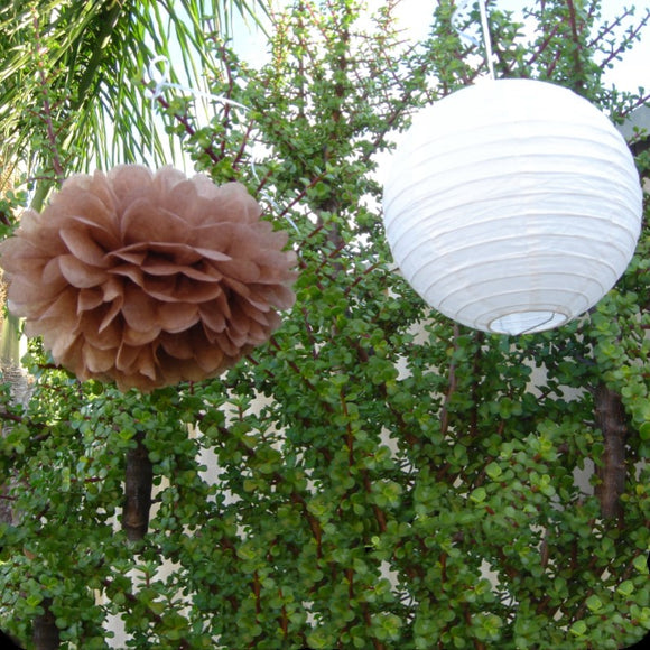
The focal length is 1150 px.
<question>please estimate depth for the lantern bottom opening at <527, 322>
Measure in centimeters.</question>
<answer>About 145.0 cm</answer>
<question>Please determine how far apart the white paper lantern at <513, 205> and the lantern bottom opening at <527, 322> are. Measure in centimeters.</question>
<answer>About 25.0 cm</answer>
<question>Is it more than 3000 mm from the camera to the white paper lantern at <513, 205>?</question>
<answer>Nope</answer>
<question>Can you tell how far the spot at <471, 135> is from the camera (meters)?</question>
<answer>About 1.271 m</answer>
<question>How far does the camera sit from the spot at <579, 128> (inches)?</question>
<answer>About 49.7 in</answer>
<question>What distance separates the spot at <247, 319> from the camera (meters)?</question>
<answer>About 1.299 m</answer>
